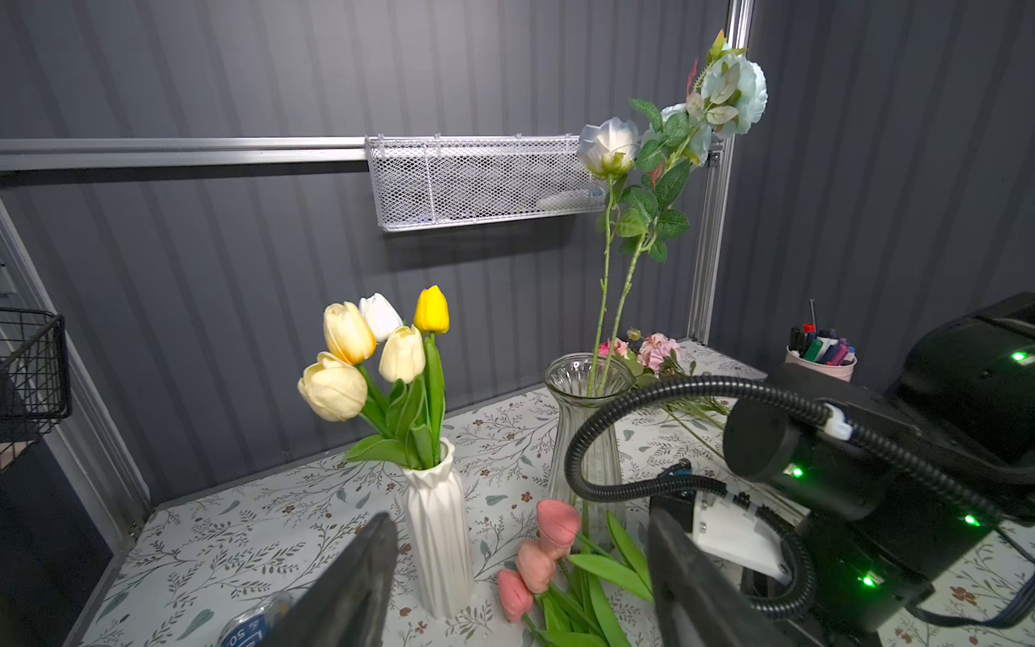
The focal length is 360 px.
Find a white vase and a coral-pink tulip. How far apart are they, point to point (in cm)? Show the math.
White vase: at (436, 510), depth: about 34.1 cm
Coral-pink tulip: at (515, 596), depth: about 37.2 cm
Difference in the image plane: about 12.2 cm
Depth difference = 37.2 - 34.1 = 3.1 cm
Distance = sqrt(difference in the image plane^2 + depth difference^2) = sqrt(12.2^2 + 3.1^2) = 12.6 cm
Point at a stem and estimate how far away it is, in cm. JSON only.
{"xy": [609, 180], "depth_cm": 45.6}
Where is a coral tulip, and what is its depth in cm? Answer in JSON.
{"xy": [537, 569], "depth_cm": 36.6}
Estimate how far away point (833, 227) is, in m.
0.685
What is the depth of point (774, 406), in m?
0.191
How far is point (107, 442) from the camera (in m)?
0.502
